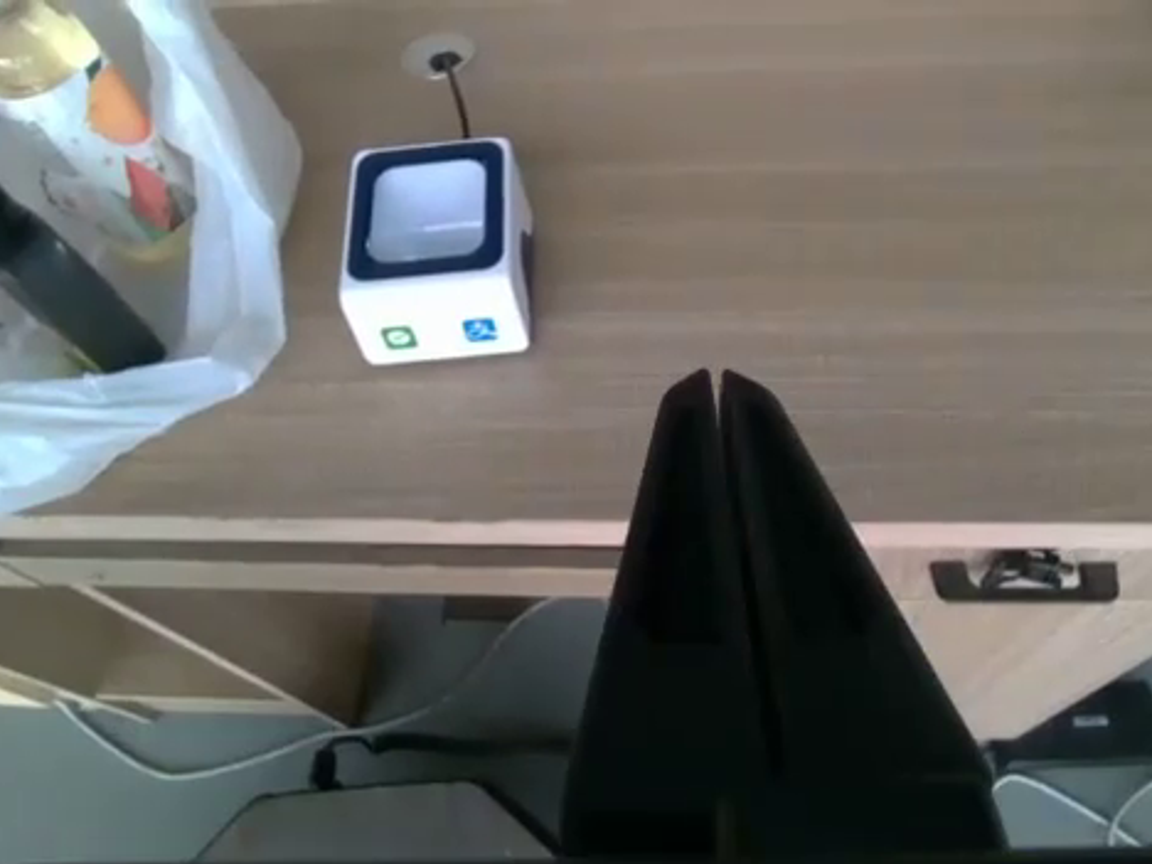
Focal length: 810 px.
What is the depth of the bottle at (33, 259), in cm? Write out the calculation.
Physical size ≈ 3.7 cm
Edge pixels: (5, 290), (55, 235)
Size in pixels = √((55 − 5)² + (290 − 235)²) = 74 px
Depth = focal length × physical size ÷ size in pixels = 810 × 3.7 ÷ 74 = 40.5 cm
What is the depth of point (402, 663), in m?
1.104
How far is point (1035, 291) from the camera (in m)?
0.478
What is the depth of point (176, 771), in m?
1.055
